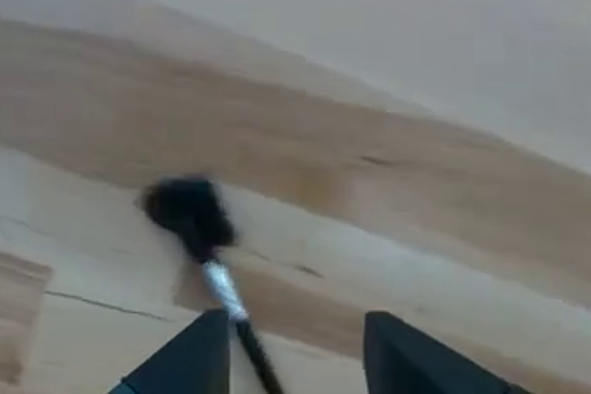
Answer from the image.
Does the makeup brush at (182, 202) lie on the left-hand or right-hand side of the gripper? -> Left
Please estimate how far the makeup brush at (182, 202) lies ahead of the gripper tips along its pointing axis. -> 0.077 meters
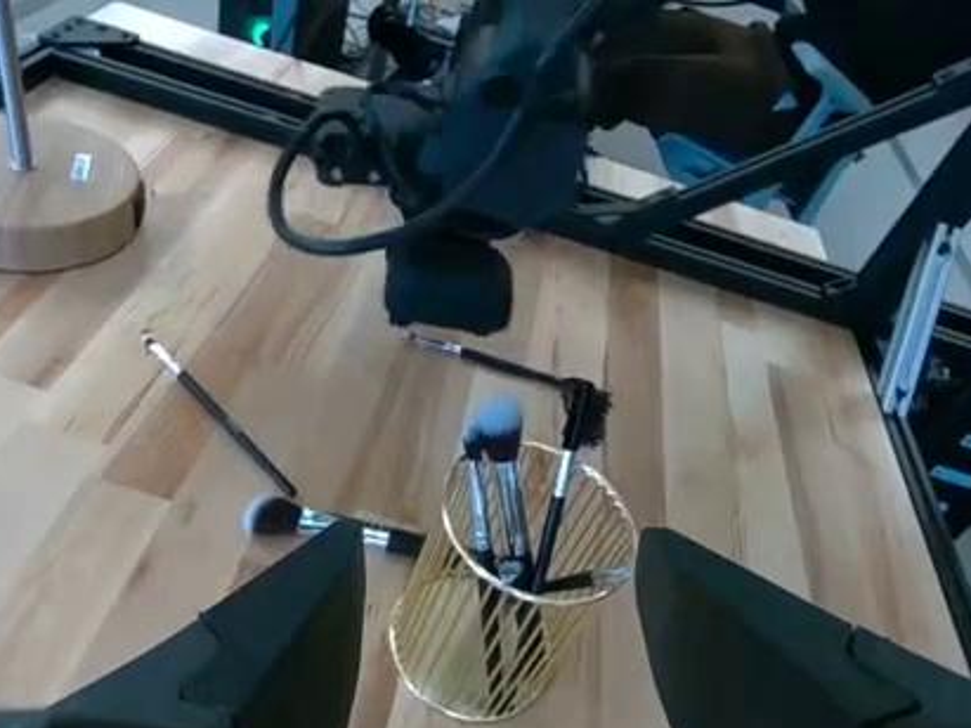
Does the makeup brush at (587, 400) lie on the left-hand or right-hand side of the gripper? -> Right
Please estimate how far the makeup brush at (587, 400) lies ahead of the gripper tips along its pointing axis. -> 0.199 meters
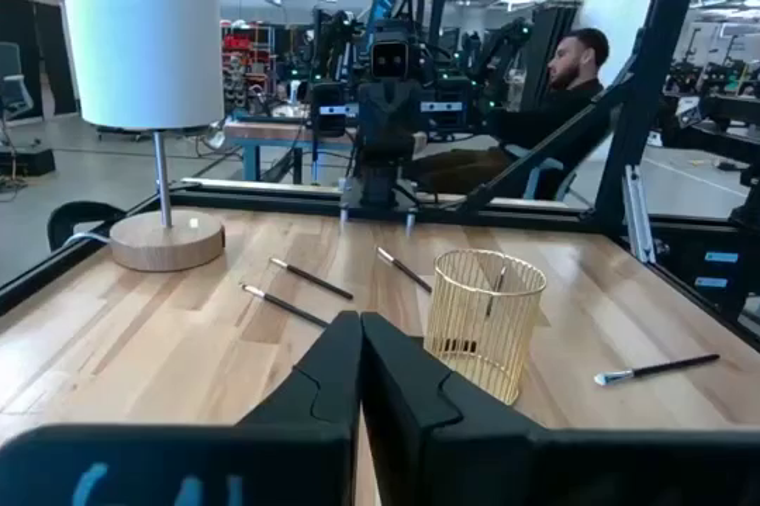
Does the white cylinder at (144, 41) lie on the left-hand or right-hand side of the gripper? -> Left
Please estimate how far the white cylinder at (144, 41) lies ahead of the gripper tips along its pointing axis. -> 0.393 meters
